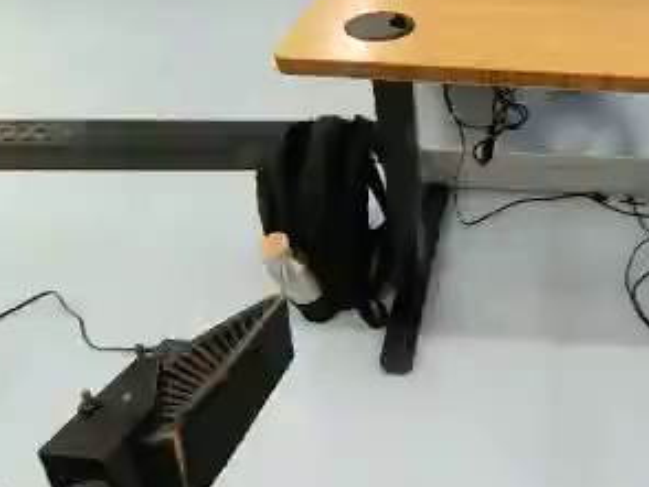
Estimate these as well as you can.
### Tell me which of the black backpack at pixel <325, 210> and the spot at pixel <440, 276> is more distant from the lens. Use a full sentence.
Given the black backpack at pixel <325, 210> and the spot at pixel <440, 276>, the farther one from the lens is the spot at pixel <440, 276>.

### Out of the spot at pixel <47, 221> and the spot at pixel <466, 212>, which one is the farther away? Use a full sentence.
From the camera's viewpoint, the farther of the spot at pixel <47, 221> and the spot at pixel <466, 212> is the spot at pixel <47, 221>.

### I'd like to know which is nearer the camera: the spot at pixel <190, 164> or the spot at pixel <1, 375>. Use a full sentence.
In the comparison between the spot at pixel <190, 164> and the spot at pixel <1, 375>, the closer to the camera is the spot at pixel <1, 375>.

